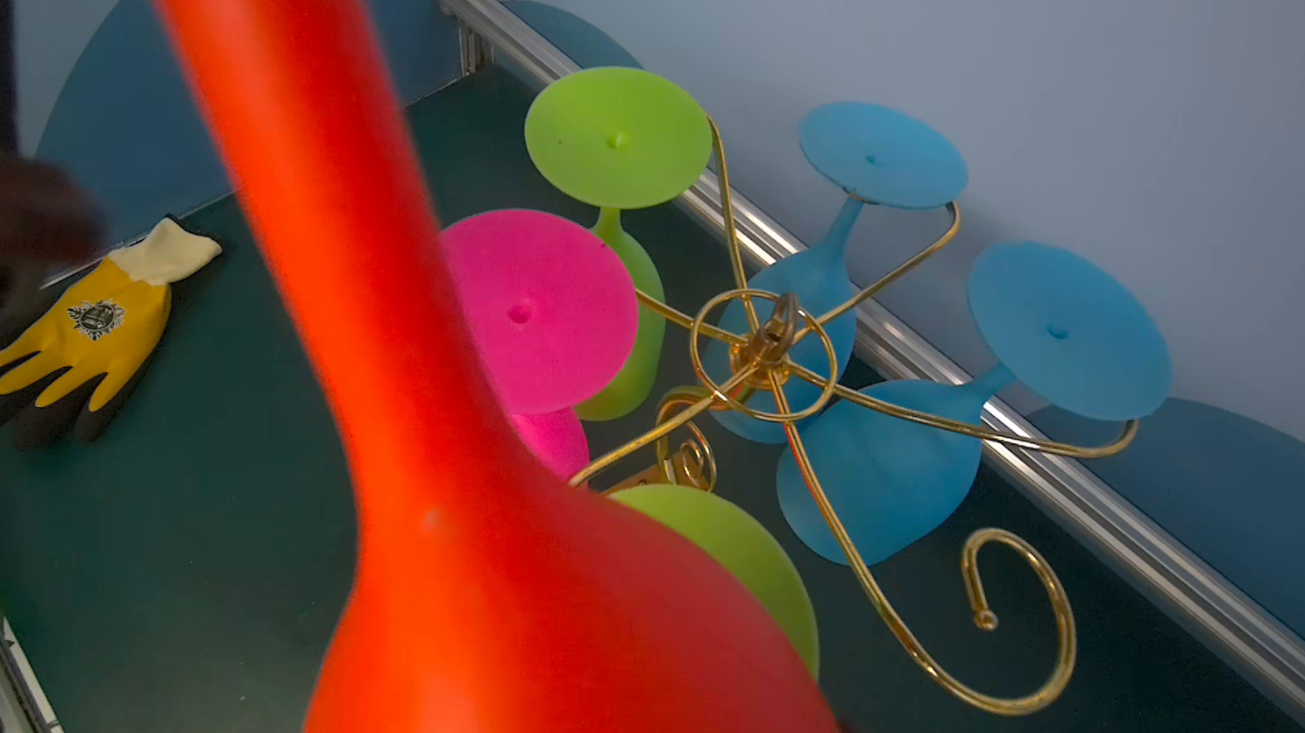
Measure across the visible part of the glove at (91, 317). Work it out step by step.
Physical size ≈ 22.9 cm
Opposite edges: (12, 427), (159, 223)
Size in the image = √((159 − 12)² + (427 − 223)²) = 251 px
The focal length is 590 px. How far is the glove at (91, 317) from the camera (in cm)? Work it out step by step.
Distance = focal length × physical size / size in the image = 590 × 22.9 / 251 = 53.8 cm
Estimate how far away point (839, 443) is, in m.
0.326
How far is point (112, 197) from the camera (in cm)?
63.9
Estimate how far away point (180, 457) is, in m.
0.523
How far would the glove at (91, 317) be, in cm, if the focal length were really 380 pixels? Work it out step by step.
Distance = focal length × physical size / size in the image = 380 × 22.9 / 251 = 34.7 cm
